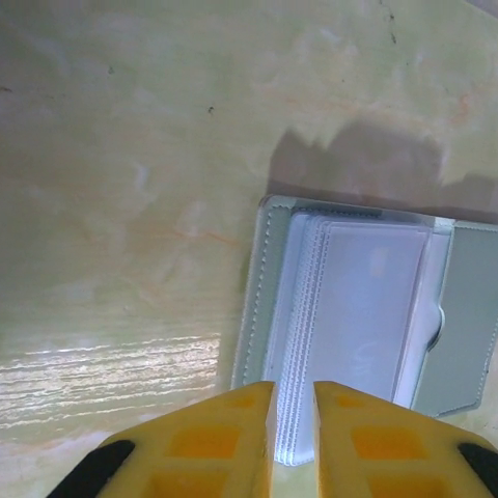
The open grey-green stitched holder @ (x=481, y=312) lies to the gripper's right.
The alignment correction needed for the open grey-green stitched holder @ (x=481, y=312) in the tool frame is 9.7 cm right and 5.9 cm down.
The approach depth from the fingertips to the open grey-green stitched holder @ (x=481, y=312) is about 10.1 cm.
